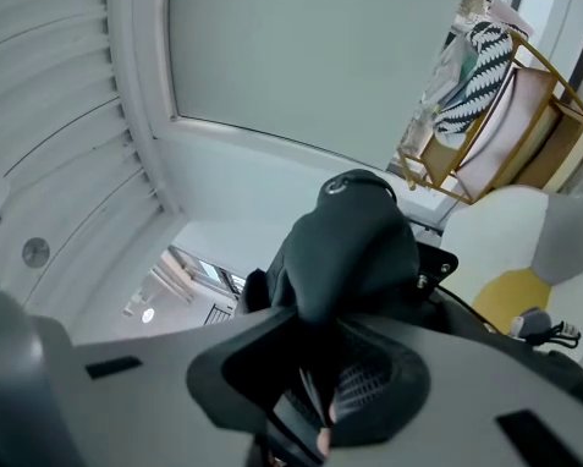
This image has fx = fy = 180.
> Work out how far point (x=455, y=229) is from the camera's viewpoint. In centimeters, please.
About 65.6 centimeters.
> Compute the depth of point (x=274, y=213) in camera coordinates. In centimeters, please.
Around 154.6 centimeters.
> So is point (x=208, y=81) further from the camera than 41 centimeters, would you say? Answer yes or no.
Yes
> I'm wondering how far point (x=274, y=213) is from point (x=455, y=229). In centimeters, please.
My estimate is 126.5 centimeters.
